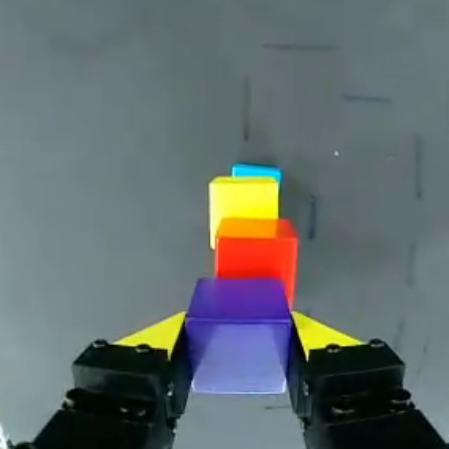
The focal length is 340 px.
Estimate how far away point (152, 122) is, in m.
0.228
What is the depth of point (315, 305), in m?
0.246
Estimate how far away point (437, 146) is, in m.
0.226
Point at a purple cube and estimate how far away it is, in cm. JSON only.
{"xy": [237, 326], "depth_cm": 8.9}
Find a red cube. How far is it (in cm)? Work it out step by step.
Location: (256, 247)
Endpoints: (216, 258), (296, 263)
Size in the image = sqrt((296 - 216)^2 + (263 - 258)^2) = 80 px
Physical size ≈ 2.9 cm
Depth = focal length * physical size / size in the image = 340 * 2.9 / 80 = 12.3 cm
